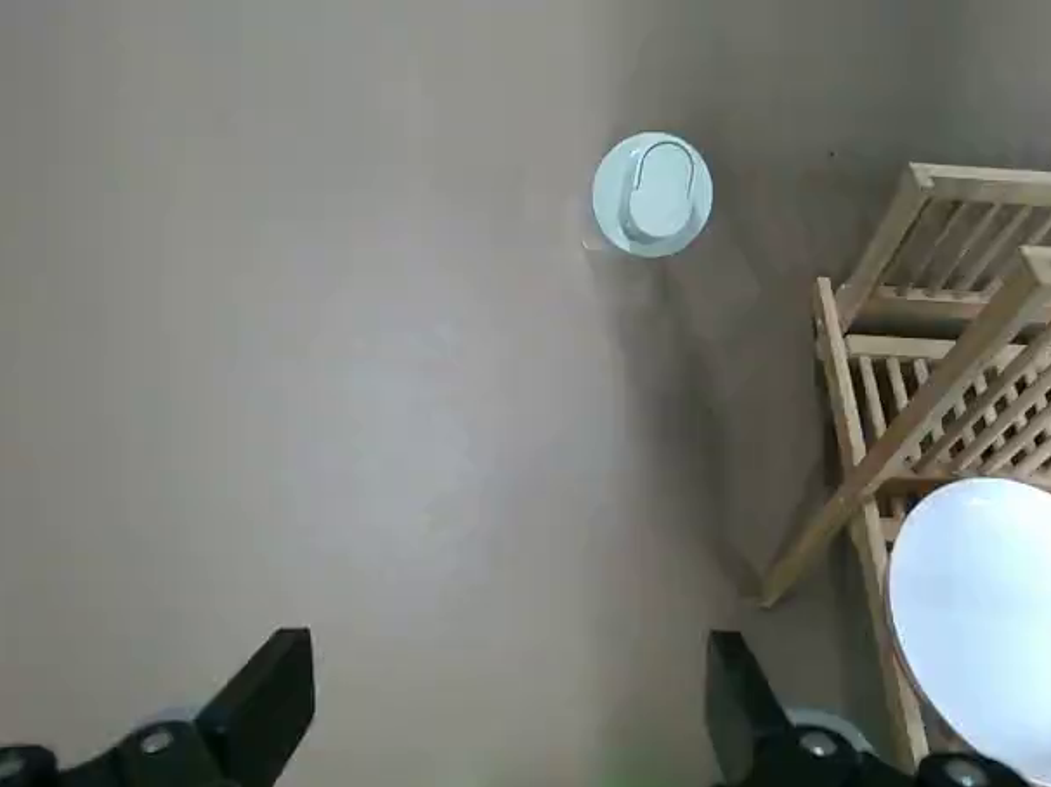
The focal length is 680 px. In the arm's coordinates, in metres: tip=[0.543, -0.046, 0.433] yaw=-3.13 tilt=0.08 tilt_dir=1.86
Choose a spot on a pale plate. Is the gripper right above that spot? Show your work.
Pale plate: pixel (998, 631)
Going straight down, the gripper lands at: (536, 381)
Gap right in the picture ≈ 0.297 m
Gap up in the picture ≈ -0.138 m
Picture right, in the arm's axes = (cos(yaw), sin(yaw)) = (cos(-3.13), sin(-3.13)) = (-1.000, -0.012)
Picture up, in the arm's axes = (-sin(yaw), cos(yaw)) = (0.012, -1.000)
Move = gap right * picture right + gap up * picture up = 0.297 * (-1.000, -0.012) + (-0.138) * (0.012, -1.000) = (-0.299, 0.134) m
New position = tip + move = (0.543, -0.046) + (-0.299, 0.134) = (0.244, 0.088) m
Length of the move = sqrt((-0.299)^2 + 0.134^2) = 0.328 m
Lined up (within 0.02 m)? 0.328 >= 0.02, so no
